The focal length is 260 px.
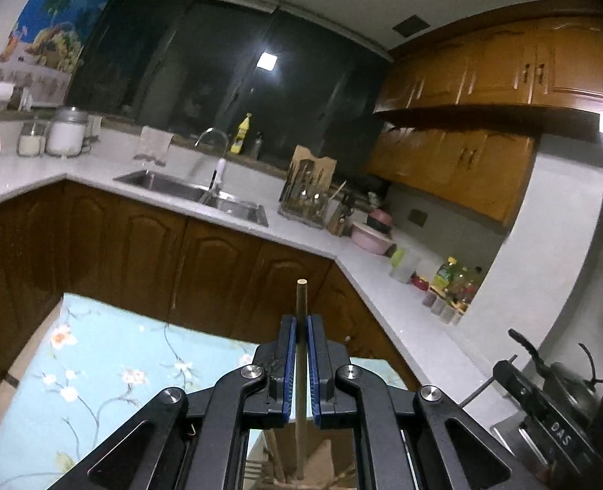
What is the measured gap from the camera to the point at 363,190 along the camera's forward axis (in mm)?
1919

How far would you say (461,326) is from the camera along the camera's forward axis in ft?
2.686

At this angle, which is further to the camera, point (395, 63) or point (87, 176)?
point (395, 63)

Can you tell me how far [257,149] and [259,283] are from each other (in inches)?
34.42

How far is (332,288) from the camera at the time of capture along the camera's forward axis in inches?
47.74

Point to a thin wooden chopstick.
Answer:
(301,303)

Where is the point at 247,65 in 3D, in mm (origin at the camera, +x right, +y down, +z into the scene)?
(-368, -1237, 1478)

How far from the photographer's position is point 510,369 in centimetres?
14.7

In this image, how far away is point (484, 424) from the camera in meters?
0.406

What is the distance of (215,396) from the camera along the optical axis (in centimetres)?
6.5

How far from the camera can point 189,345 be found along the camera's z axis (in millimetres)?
448

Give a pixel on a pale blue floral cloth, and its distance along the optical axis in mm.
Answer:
(98,359), 308 mm

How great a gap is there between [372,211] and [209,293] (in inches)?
47.22

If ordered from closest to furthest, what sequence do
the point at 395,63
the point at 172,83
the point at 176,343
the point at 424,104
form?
the point at 176,343 → the point at 424,104 → the point at 172,83 → the point at 395,63

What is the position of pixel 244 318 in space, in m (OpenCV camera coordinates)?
(-0.299, 0.384, 1.319)

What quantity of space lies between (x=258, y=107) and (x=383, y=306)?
146.2cm

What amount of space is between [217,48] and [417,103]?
1.360 metres

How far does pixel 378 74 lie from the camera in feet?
5.432

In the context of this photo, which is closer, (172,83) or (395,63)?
(172,83)
